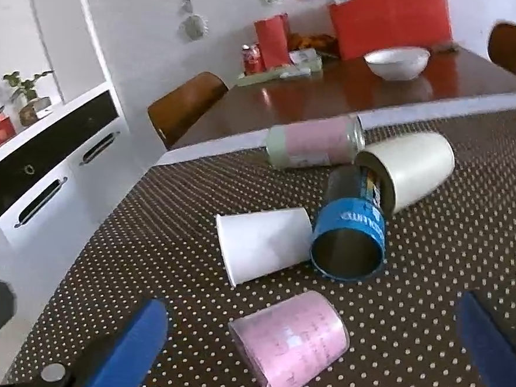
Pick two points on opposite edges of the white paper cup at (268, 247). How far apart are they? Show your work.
Actual span ≈ 5.9 cm
Opposite edges: (261, 212), (273, 271)
Span in the image = √((273 - 261)² + (271 - 212)²) = 60 px
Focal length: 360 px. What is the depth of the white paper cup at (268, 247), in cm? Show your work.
Distance = focal length · actual span / span in the image = 360 · 5.9 / 60 = 35.4 cm
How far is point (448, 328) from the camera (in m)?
0.26
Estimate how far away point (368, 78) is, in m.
0.93
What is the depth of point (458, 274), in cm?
30.5
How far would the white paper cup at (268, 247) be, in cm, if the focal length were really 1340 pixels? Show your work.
Distance = focal length · actual span / span in the image = 1340 · 5.9 / 60 = 131.8 cm
